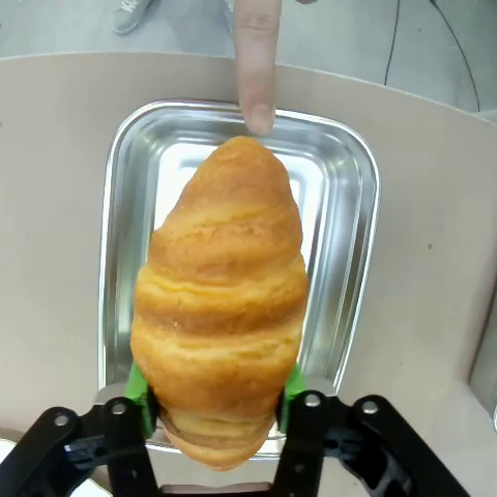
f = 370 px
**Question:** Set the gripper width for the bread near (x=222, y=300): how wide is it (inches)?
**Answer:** roughly 2.1 in

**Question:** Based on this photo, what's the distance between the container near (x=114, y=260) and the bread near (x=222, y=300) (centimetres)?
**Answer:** roughly 9.2 cm

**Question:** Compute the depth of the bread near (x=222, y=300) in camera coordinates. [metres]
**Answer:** roughly 0.103 m

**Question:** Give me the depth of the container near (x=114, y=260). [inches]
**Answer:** roughly 7.1 in

